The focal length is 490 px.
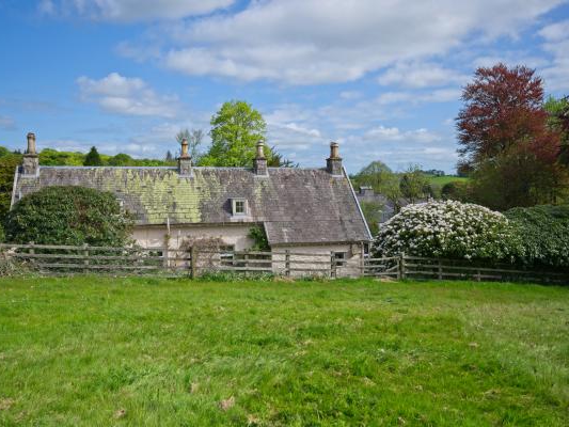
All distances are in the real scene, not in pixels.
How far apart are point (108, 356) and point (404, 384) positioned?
424 centimetres

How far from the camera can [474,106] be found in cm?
3836

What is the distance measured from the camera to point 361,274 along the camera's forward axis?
73.4 feet

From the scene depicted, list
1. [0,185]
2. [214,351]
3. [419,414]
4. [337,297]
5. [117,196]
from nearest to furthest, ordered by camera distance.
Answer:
[419,414]
[214,351]
[337,297]
[117,196]
[0,185]

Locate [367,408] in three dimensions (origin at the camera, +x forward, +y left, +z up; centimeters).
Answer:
(552, -94, -220)

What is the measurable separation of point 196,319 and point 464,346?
5.07m

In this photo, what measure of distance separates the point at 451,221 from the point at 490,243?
196 centimetres

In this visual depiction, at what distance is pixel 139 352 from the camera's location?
7384mm

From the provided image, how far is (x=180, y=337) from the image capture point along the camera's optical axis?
8.30 metres

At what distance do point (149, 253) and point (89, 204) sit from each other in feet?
15.6

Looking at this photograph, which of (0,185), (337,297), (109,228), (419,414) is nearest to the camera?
(419,414)

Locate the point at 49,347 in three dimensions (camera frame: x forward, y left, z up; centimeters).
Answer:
(762, 372, -212)

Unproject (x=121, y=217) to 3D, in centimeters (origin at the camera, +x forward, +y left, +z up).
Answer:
(2231, 755, -17)

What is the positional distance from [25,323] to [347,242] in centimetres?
2137

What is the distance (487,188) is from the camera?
109ft

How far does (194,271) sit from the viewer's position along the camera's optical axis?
18.8 meters

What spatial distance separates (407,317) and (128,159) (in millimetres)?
62935

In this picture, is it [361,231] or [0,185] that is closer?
[361,231]

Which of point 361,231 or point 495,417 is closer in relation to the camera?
point 495,417

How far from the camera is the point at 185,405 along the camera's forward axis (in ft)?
18.1

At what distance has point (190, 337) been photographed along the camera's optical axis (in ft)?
27.2

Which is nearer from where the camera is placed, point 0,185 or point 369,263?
point 369,263

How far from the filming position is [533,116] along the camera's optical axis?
3587 cm
